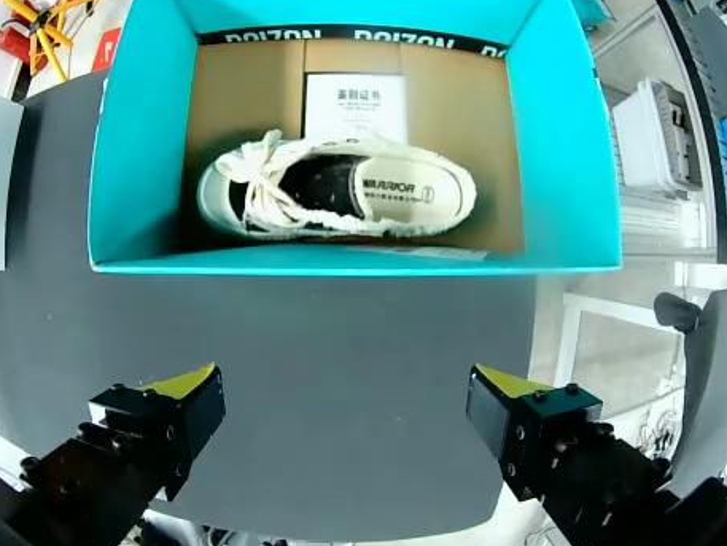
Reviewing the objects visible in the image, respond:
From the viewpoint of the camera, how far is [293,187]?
276 millimetres

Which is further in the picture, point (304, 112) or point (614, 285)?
point (614, 285)

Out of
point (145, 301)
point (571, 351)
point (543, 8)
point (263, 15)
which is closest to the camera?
point (543, 8)

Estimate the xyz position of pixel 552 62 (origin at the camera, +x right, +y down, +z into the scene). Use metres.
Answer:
(0.192, -0.205, 0.247)

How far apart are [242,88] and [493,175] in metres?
0.30

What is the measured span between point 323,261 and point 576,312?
1047 millimetres

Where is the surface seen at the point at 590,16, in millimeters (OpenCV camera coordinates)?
(578, -618, 498)

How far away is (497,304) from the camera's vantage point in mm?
361

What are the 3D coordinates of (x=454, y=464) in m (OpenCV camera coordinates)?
(0.119, 0.248, 0.375)

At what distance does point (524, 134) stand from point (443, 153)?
10.2 cm

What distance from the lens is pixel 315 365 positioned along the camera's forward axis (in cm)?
35.4

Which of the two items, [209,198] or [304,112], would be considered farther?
[304,112]

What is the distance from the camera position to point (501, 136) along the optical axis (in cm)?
34.2

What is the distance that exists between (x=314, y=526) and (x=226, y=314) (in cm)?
32.4

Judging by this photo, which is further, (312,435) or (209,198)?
(312,435)

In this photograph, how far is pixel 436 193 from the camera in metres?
0.31

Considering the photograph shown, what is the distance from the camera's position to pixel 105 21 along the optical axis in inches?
36.95

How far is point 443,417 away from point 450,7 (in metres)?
0.46

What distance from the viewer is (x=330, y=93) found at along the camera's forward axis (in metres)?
0.33

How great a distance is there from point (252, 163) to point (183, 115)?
0.15 m

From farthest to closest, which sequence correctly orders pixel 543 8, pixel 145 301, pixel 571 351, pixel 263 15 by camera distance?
1. pixel 571 351
2. pixel 145 301
3. pixel 263 15
4. pixel 543 8

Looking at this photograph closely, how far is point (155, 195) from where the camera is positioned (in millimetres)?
270

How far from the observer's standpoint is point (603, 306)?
92.2 cm
